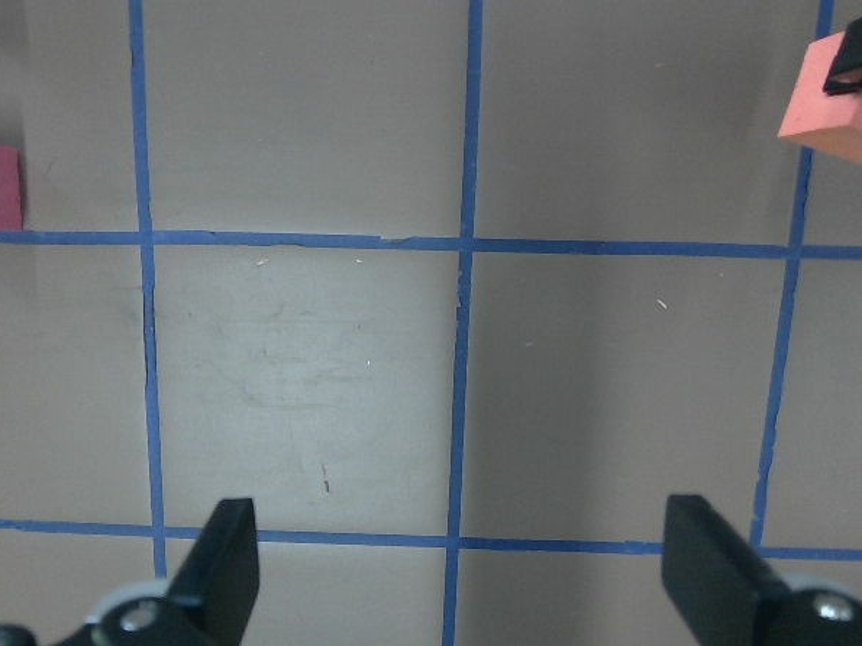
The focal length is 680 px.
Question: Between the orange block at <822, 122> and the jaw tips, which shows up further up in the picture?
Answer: The orange block at <822, 122>

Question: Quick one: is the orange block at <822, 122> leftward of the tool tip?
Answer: No

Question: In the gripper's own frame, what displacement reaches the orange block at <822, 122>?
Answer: Right: 18.3 cm / up: 10.9 cm / forward: 19.7 cm

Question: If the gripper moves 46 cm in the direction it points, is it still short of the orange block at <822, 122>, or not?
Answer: No

